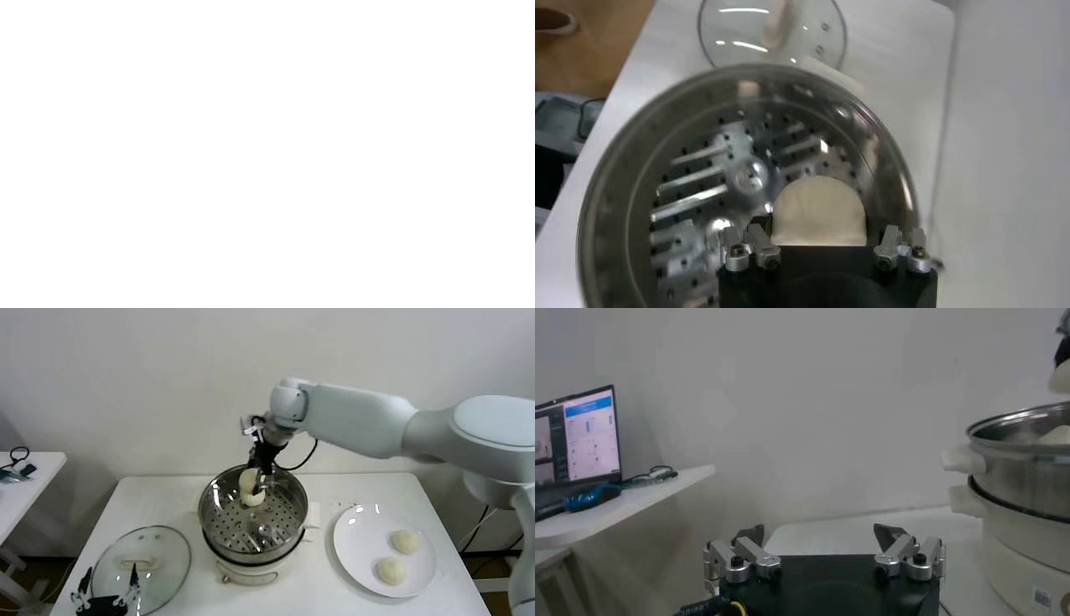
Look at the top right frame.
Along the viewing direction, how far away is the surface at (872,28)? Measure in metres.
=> 0.569 metres
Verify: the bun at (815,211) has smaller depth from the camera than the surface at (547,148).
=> yes
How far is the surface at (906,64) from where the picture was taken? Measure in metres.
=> 0.568 metres
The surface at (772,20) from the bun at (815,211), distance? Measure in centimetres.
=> 36.9 centimetres
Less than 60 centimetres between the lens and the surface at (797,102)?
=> yes
